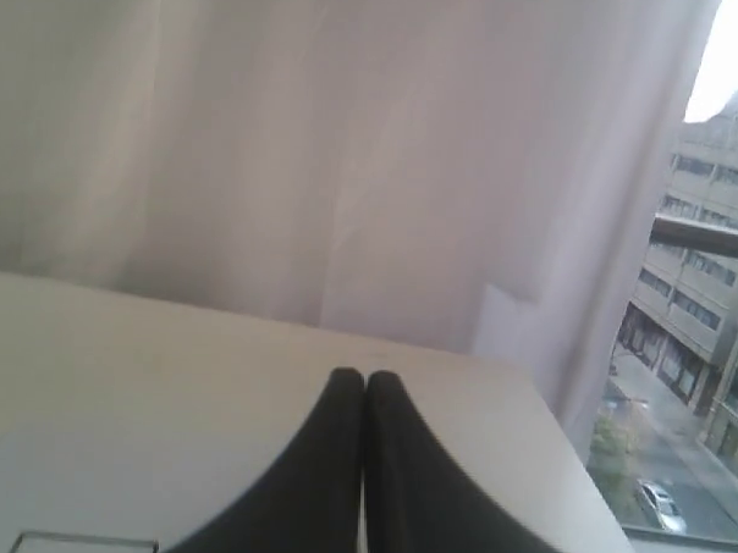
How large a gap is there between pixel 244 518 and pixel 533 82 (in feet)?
2.32

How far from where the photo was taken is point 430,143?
71.6 centimetres

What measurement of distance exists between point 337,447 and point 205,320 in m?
0.70

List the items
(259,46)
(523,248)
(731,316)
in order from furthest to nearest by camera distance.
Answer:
(731,316)
(523,248)
(259,46)

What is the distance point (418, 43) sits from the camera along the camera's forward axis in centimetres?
67.8

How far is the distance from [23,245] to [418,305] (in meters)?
0.50

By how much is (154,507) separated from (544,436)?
1.224 feet

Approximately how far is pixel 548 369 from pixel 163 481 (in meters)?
0.53

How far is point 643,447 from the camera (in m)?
2.26

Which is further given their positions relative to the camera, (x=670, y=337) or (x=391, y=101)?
(x=670, y=337)

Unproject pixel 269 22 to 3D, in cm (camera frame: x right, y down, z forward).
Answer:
(-11.2, -28.5, 66.7)

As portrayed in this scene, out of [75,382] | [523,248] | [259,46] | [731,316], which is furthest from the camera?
[731,316]

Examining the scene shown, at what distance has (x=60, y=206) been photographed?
733mm

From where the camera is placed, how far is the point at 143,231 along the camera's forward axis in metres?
0.75

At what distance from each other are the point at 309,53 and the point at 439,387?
16.00 inches

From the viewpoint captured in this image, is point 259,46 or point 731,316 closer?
point 259,46

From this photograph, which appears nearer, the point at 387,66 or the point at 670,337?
the point at 387,66

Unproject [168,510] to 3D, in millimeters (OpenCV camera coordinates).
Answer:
(-143, 166, 439)

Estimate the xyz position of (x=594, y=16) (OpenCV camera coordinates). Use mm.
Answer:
(253, -292, 670)

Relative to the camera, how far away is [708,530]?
2029 mm

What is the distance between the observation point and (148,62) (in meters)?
0.68

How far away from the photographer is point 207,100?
0.69 metres

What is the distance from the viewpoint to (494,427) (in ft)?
2.02
